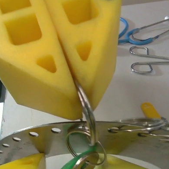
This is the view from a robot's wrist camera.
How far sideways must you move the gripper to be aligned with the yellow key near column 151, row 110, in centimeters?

Centering the tool tip on the yellow key near column 151, row 110 calls for a sideways translation of 14.8 centimeters to the right.

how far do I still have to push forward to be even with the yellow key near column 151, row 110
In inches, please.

Measured along the approach axis, the fingertips are short of the yellow key near column 151, row 110 by 8.0 inches.

